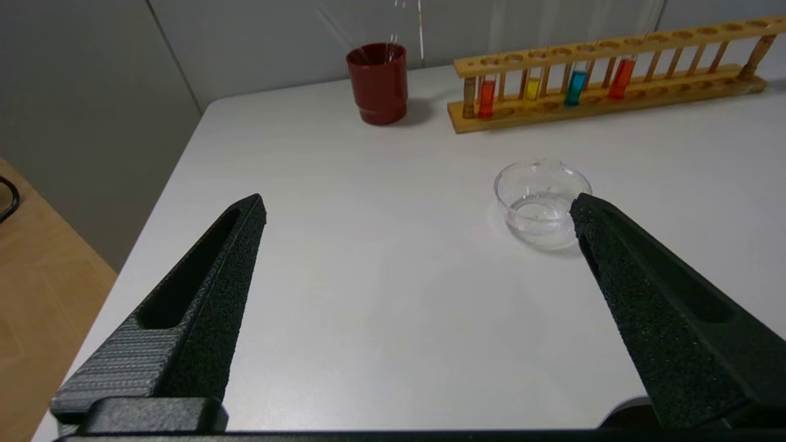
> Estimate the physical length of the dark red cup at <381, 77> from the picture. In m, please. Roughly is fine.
0.11 m
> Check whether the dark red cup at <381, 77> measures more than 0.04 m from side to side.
yes
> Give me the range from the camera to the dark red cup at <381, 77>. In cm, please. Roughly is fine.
51 cm
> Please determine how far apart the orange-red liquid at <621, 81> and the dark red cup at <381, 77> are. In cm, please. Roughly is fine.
30 cm
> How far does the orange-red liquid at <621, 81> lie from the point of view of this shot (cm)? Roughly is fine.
50 cm
